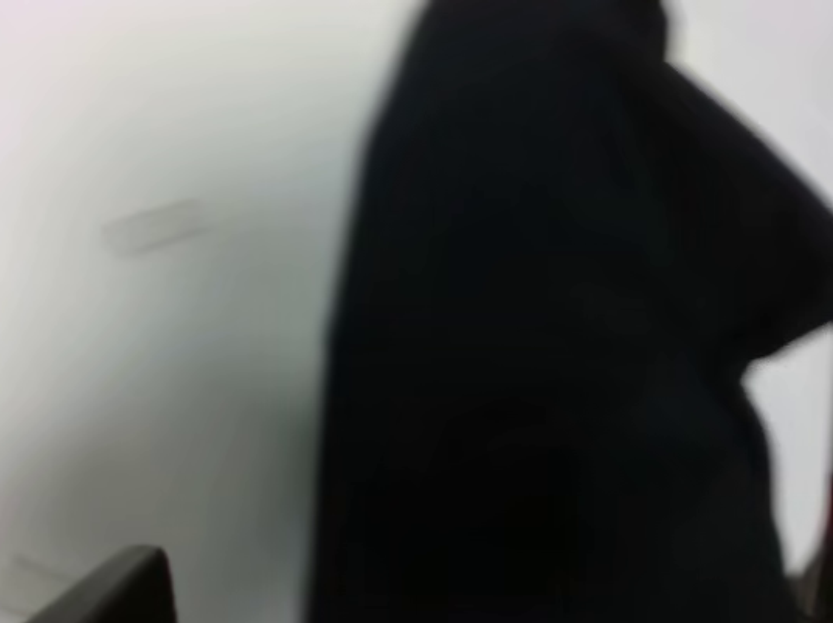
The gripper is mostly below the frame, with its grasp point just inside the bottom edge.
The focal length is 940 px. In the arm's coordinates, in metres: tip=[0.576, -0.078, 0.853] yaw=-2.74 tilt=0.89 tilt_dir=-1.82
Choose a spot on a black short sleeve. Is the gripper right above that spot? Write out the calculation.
Black short sleeve: pixel (573, 403)
Where the gripper would land: (130, 622)
Error right in the image ~ 0.108 m
Error up in the image ~ 0.060 m
Image right, in the arm's axes = (cos(yaw), sin(yaw)) = (cos(-2.74), sin(-2.74)) = (-0.920, -0.391)
Image up, in the arm's axes = (-sin(yaw), cos(yaw)) = (0.391, -0.920)
Move = error right * image right + error up * image up = 0.108 * (-0.920, -0.391) + 0.060 * (0.391, -0.920) = (-0.076, -0.097) m
New position = tip + move = (0.576, -0.078) + (-0.076, -0.097) = (0.500, -0.175) m
Length of the move = sqrt((-0.076)**2 + (-0.097)**2) = 0.123 m
Lined up (within 0.02 m)? 0.123 >= 0.02, so no
